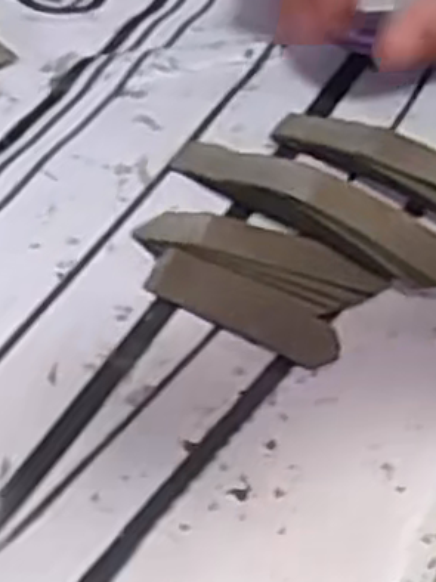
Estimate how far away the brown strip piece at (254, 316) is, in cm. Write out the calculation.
Endpoints: (155, 262), (338, 351)
Real size ≈ 10.5 cm
Size in the image = sqrt((338 - 155)^2 + (351 - 262)^2) = 203 px
Focal length ≈ 1050 px
Depth = focal length * real size / size in the image = 1050 * 10.5 / 203 = 54.3 cm
